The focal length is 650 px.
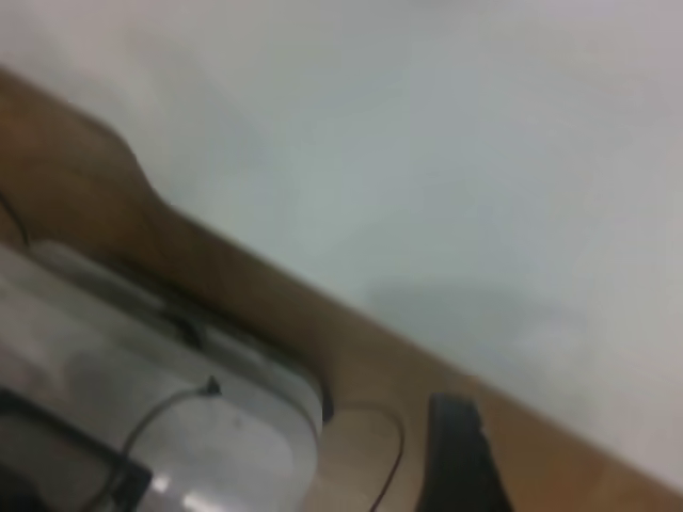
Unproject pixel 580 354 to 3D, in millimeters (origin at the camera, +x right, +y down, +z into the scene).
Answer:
(158, 60, 423)

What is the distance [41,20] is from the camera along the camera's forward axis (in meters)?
0.406

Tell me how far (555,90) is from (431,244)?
0.126 metres

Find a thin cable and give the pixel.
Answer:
(141, 425)

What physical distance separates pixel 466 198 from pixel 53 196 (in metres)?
0.265

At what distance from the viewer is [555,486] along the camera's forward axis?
1.414ft

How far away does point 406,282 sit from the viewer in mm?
418

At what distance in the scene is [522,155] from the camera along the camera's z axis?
0.418 m

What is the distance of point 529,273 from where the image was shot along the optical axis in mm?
420

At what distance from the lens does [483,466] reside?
9.5 cm

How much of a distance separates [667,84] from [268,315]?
0.296 m

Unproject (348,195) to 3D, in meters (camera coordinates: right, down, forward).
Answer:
(0.008, -0.042, 0.415)

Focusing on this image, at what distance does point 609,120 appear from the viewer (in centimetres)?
41.9

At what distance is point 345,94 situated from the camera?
0.415 m

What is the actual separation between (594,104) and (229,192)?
23.9 centimetres
